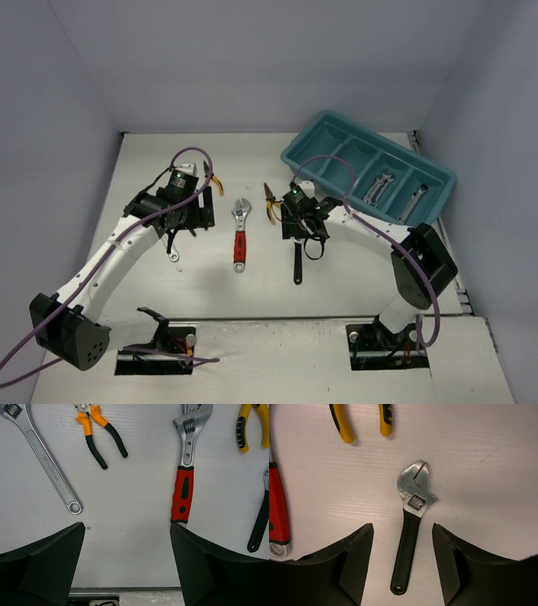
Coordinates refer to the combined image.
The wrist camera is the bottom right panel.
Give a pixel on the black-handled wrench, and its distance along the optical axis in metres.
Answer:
(410,530), 0.200 metres

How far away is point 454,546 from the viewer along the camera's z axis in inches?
3.55

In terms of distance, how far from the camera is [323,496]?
202 mm

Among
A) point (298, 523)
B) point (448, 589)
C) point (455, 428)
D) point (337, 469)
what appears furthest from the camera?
point (298, 523)

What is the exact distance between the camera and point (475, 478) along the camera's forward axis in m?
0.180

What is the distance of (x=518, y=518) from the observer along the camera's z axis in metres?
0.191

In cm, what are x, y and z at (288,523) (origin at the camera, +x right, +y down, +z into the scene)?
(-15.1, 2.5, 21.8)

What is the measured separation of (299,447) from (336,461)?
1.73 inches

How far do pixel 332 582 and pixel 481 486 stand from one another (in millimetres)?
172

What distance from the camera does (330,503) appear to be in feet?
0.669

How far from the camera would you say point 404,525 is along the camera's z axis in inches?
7.90

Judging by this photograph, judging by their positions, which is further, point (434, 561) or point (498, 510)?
point (434, 561)

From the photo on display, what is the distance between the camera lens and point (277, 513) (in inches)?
7.94

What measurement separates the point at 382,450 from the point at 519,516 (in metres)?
0.174

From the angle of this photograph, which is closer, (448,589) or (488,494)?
(448,589)

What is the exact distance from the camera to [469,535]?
202 mm

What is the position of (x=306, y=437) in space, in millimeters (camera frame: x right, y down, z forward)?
(-105, -73, 181)

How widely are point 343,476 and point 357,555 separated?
0.119 metres
